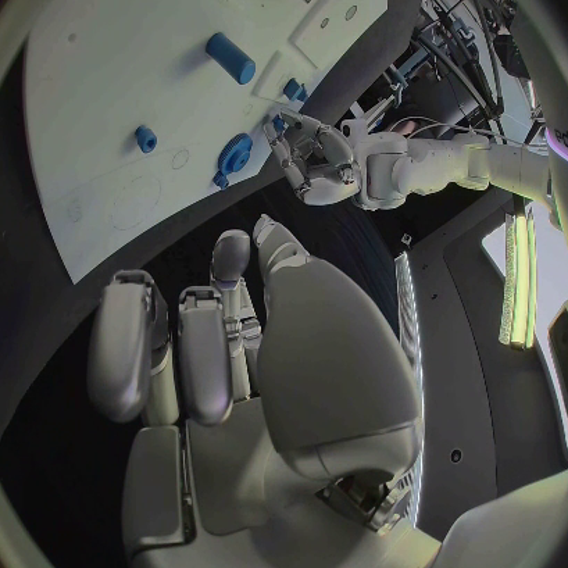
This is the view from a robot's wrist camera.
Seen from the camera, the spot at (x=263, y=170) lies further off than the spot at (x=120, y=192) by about 327 mm.
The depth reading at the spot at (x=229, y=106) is 168 mm.
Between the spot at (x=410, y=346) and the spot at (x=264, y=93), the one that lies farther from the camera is the spot at (x=410, y=346).
